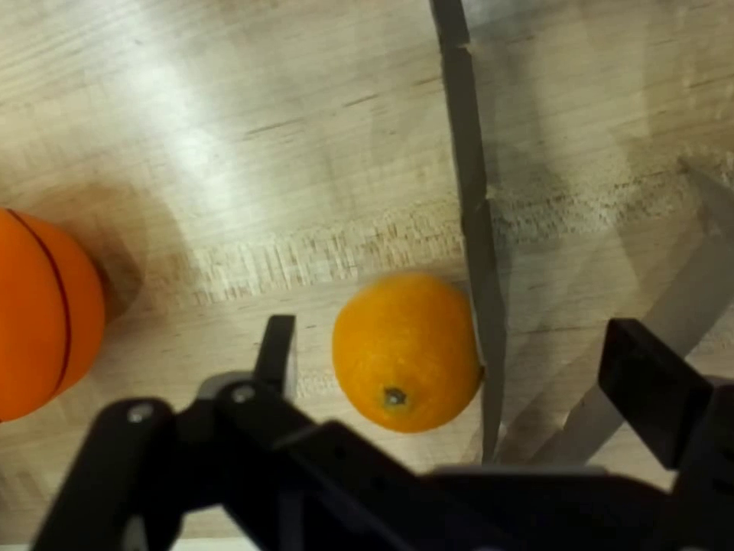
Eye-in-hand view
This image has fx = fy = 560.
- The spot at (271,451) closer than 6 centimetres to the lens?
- no
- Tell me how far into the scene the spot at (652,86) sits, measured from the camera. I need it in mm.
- ~186 millimetres
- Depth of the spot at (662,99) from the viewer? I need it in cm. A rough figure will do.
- ~19 centimetres
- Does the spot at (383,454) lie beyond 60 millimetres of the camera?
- yes
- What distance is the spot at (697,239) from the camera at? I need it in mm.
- ~199 millimetres
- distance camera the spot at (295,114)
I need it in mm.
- ~215 millimetres
